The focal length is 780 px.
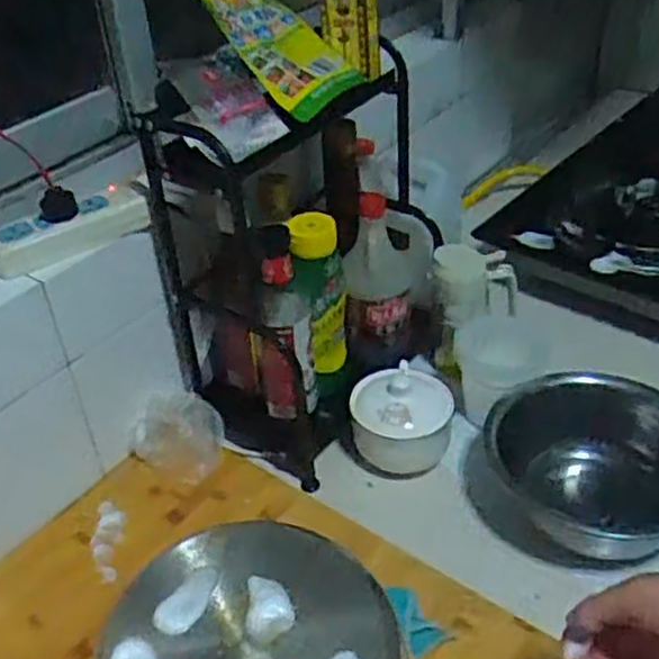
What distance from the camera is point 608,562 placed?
0.783 metres

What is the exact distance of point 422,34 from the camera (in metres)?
1.224

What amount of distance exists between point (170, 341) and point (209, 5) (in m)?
0.365

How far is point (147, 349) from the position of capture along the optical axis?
855 millimetres

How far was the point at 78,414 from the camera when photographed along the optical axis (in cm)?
83.1

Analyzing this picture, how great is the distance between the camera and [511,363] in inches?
43.90

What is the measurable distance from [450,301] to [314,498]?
29.4cm

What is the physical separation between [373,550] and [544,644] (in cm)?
18.2

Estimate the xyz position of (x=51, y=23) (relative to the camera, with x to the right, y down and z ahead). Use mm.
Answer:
(-344, -380, 921)

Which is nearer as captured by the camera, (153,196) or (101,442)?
(153,196)

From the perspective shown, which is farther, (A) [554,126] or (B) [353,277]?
(A) [554,126]

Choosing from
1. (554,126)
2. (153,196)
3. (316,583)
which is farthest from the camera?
(554,126)

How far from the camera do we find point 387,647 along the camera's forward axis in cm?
54.4

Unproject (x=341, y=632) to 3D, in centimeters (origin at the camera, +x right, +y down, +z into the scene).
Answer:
(0.7, 20.8, 55.7)

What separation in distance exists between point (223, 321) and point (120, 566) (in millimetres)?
277

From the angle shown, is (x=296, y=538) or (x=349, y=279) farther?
(x=349, y=279)

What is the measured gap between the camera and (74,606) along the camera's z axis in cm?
76.6

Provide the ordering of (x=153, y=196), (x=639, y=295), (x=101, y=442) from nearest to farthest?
(x=153, y=196)
(x=101, y=442)
(x=639, y=295)

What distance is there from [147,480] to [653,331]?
66.6 cm

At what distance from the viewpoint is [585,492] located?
2.886ft

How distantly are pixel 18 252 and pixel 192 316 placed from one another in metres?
0.207

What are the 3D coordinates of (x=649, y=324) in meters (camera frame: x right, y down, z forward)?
(0.407, -0.008, 1.050)

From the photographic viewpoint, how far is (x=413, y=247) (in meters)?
1.009
